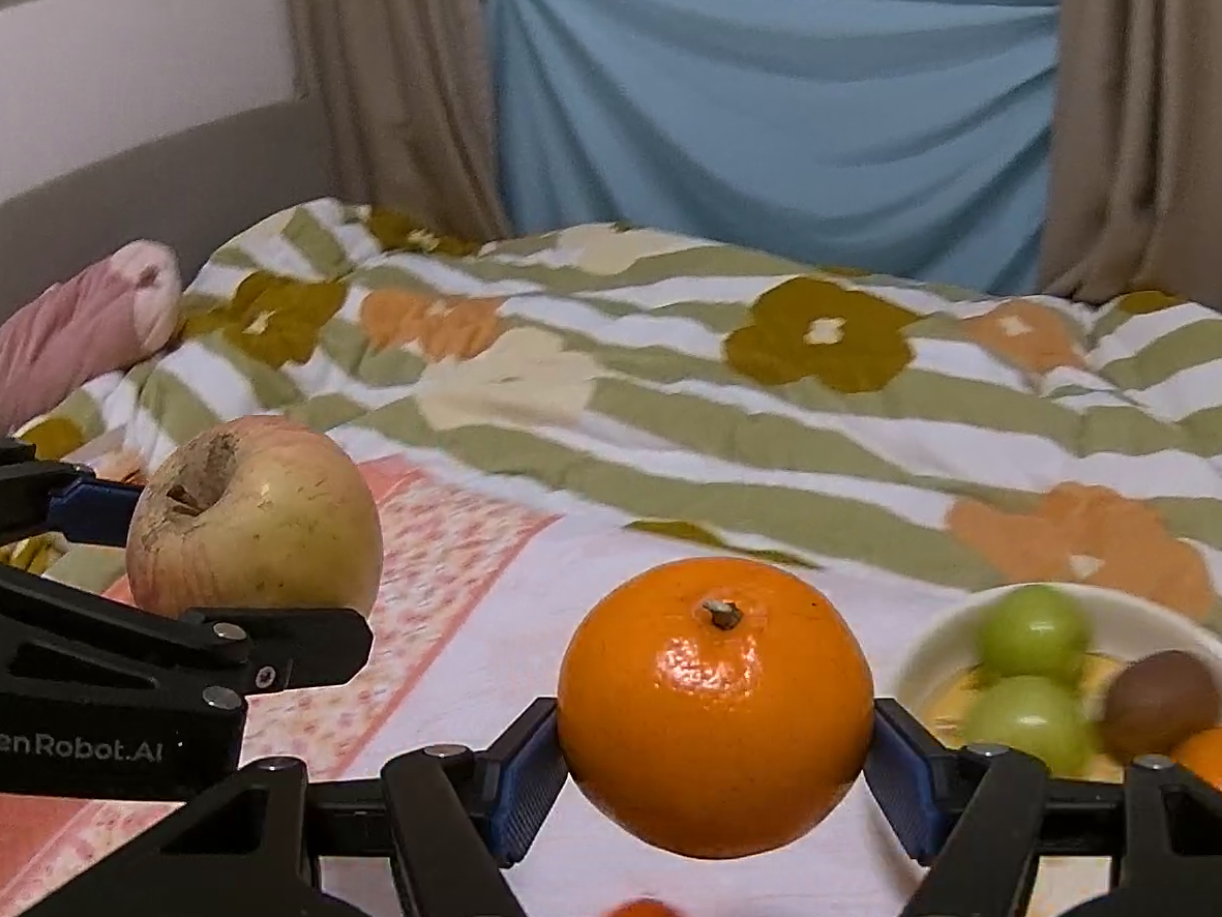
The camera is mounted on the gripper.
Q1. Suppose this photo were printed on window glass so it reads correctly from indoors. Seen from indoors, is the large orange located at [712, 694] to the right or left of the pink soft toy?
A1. right

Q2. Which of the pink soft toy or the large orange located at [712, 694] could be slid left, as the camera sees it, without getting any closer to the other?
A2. the pink soft toy

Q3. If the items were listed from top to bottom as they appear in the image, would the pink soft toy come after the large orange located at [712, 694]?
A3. no

